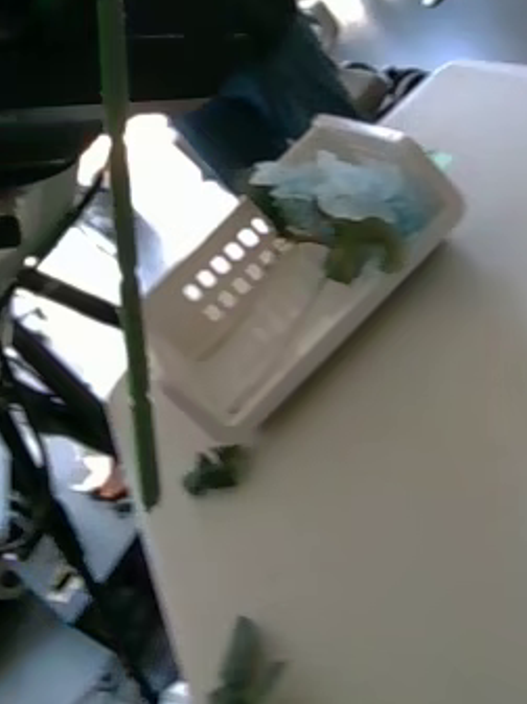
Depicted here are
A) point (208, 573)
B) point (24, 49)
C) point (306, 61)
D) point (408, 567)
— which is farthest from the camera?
point (306, 61)

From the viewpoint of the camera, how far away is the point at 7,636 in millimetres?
2554

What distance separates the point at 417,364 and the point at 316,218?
0.794 ft

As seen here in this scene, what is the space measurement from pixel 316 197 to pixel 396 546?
0.407 m

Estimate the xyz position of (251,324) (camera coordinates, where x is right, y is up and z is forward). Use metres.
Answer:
(-0.013, 0.036, 1.033)

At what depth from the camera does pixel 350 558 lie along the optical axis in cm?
68.8

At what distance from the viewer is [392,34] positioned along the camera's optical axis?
3.564 m

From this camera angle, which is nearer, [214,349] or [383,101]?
[214,349]

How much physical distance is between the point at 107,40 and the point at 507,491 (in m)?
0.520

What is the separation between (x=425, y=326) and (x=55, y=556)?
171.8 centimetres

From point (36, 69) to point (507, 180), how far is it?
74.5 cm

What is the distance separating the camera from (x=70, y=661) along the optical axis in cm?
225.8

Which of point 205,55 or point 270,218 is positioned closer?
point 205,55

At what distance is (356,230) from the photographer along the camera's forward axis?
0.820 metres

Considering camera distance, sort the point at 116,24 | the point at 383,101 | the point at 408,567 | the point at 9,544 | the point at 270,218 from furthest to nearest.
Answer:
the point at 9,544 > the point at 383,101 > the point at 270,218 > the point at 408,567 > the point at 116,24

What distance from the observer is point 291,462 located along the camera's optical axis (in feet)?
2.683

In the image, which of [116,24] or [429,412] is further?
[429,412]

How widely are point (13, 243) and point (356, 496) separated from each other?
1.582 feet

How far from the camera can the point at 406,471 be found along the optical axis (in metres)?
0.706

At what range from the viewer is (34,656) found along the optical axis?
2.388m

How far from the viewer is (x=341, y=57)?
12.483 ft

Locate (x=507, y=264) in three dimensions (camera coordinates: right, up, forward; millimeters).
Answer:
(237, 85, 786)

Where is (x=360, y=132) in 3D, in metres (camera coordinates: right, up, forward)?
(0.110, 0.247, 0.901)
